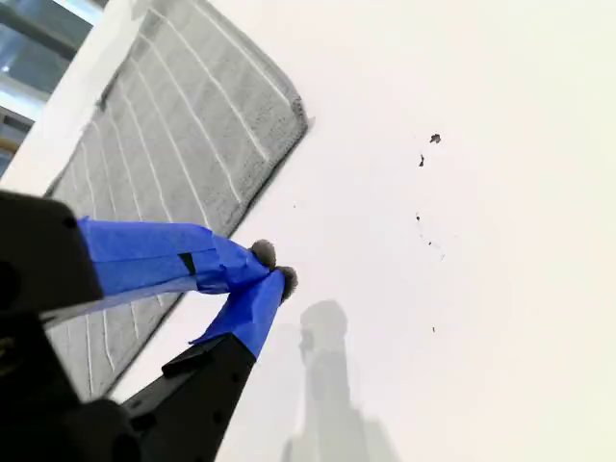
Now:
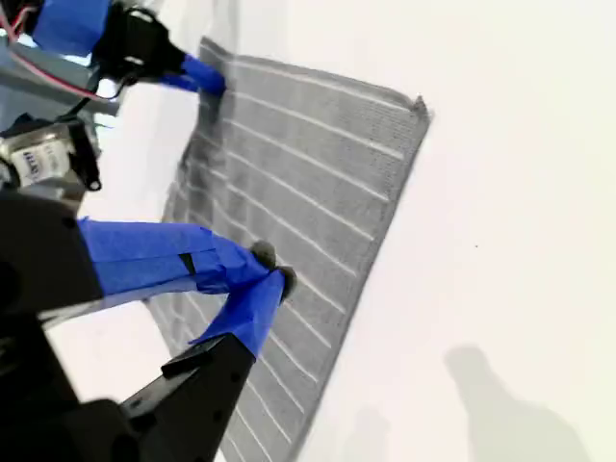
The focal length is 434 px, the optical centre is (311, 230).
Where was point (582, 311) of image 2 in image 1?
[351, 276]
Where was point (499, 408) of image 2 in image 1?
[257, 375]
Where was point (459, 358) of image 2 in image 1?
hidden
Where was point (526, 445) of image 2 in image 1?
[267, 419]
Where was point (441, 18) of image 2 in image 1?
out of view
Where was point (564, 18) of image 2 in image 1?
out of view
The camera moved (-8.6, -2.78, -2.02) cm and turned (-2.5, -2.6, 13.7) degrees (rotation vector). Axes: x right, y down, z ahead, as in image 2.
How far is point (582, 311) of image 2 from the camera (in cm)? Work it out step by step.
Same point in image 1: (351, 276)
Lens distortion: small
Corrected for the turn = (351, 276) rotated by (2.5, 2.6, -13.7) degrees = (378, 244)
Shift in x = 378 - 582 = -204 px
Pixels from centre = 378 - 311 = 67 px
Depth = (focal length * move right - pixels from centre * move ahead) / shift = (434 * (-8.6) - 67 * (-2.02)) / (-204) = (-3732.4 - (-135.34)) / (-204) = -3597.06 / (-204) = 17.6 cm
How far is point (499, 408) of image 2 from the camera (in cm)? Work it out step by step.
Same point in image 1: (257, 375)
Lens distortion: small
Corrected for the turn = (257, 375) rotated by (2.5, 2.6, -13.7) degrees = (310, 360)
Shift in x = 310 - 499 = -189 px
Pixels from centre = 310 - 311 = -1 px
Depth = (focal length * move right - pixels from centre * move ahead) / shift = (434 * (-8.6) - (-1) * (-2.02)) / (-189) = (-3732.4 - 2.02) / (-189) = -3734.42 / (-189) = 19.8 cm
